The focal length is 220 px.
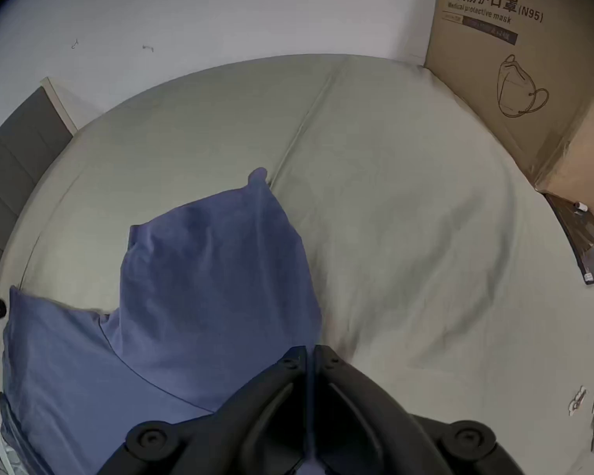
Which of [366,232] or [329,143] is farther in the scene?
[329,143]

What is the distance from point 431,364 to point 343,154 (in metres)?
0.22

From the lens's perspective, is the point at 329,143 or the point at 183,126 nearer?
the point at 329,143

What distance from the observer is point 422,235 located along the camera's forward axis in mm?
172

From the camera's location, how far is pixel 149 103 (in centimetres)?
47.2

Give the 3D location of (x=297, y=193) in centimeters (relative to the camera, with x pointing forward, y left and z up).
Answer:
(20.6, -0.1, 4.1)

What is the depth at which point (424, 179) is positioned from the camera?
209 mm

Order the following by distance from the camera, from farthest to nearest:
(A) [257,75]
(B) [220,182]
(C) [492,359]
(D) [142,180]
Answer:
(A) [257,75] → (D) [142,180] → (B) [220,182] → (C) [492,359]

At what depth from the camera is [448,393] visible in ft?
0.34

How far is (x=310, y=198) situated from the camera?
7.95 inches

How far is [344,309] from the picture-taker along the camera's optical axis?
5.73 inches

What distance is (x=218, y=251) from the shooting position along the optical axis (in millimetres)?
177

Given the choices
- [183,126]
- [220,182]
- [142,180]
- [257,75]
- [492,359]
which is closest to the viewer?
[492,359]

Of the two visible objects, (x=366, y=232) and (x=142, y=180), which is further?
(x=142, y=180)

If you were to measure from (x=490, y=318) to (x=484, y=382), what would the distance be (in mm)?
54

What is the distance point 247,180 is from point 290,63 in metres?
0.49

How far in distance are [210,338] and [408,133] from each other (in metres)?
0.33

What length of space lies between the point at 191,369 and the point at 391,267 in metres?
0.17

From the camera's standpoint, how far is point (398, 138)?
252mm

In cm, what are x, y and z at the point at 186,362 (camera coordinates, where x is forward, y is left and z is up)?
(13.4, 8.3, -9.0)

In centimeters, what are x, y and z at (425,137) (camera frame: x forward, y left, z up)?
(25.4, -17.3, 14.2)

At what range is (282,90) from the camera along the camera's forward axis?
14.04 inches

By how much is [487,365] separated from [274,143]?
309mm
